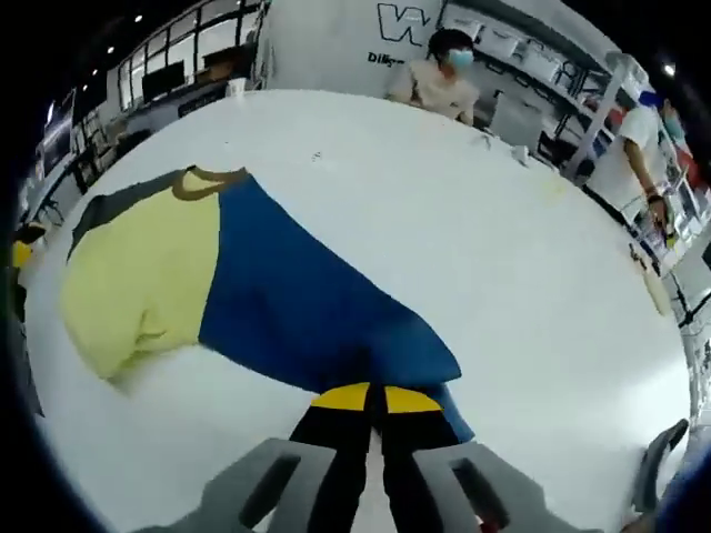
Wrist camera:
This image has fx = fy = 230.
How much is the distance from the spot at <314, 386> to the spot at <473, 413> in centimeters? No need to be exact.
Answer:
12
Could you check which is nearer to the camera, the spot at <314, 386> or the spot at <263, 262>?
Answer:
spot at <314, 386>
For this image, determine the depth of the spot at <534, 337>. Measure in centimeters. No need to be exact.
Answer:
19
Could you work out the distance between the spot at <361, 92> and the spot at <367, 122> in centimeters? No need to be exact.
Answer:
206
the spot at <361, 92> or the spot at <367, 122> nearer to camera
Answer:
spot at <367, 122>
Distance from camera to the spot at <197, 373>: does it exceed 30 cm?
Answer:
No.
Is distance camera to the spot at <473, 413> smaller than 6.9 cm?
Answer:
No.
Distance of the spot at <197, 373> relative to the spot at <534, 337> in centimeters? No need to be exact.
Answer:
30
